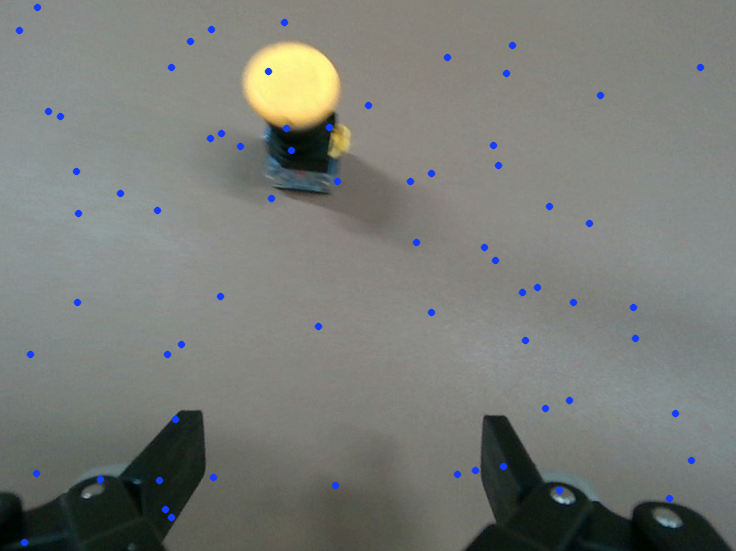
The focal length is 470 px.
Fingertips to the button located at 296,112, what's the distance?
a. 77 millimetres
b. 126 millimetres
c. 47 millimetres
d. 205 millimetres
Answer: b
